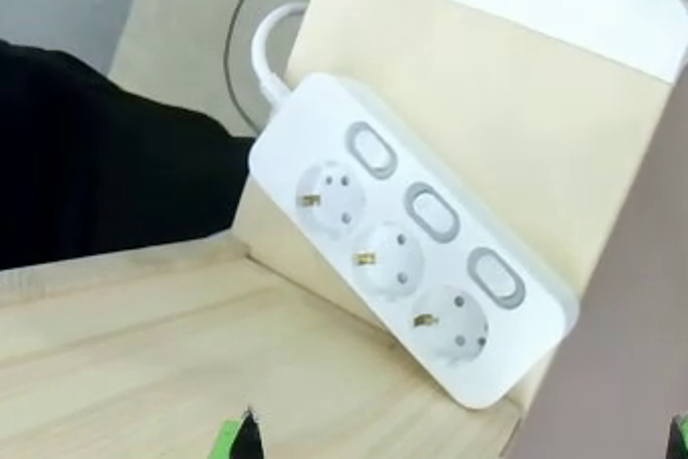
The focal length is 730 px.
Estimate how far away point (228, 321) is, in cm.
32.5
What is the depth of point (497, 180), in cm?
36.4
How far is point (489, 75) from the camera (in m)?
0.361
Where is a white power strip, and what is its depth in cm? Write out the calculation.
Pixel: (465, 296)
Opposite edges: (278, 109), (534, 365)
Size in the image = sqrt((534 - 278)^2 + (365 - 109)^2) = 362 px
True size ≈ 17.9 cm
Distance from the camera = focal length * true size / size in the image = 730 * 17.9 / 362 = 36.1 cm
